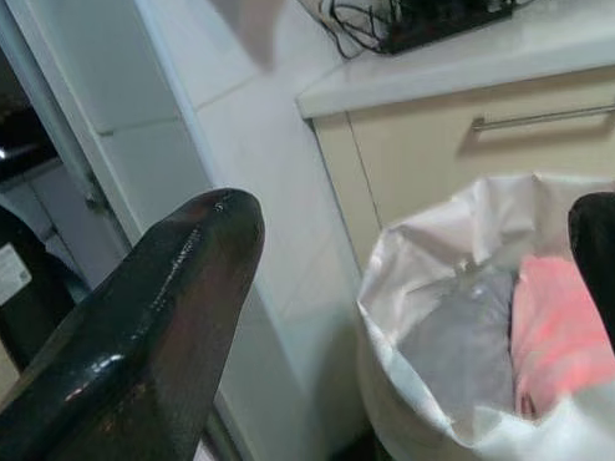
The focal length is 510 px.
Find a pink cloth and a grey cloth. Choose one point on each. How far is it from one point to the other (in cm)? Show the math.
Pink cloth: at (562, 351), depth ≈ 51.8 cm
Grey cloth: at (456, 349), depth ≈ 55.5 cm
Offset in the image plane ≈ 10.3 cm
Depth offset = 55.5 − 51.8 = 3.7 cm
Straight-line distance = √(offset in the image plane² + depth offset²) = √(10.3² + 3.7²) = 10.9 cm
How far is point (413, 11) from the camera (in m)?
0.96
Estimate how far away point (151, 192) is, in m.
0.58
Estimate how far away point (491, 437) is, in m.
0.33
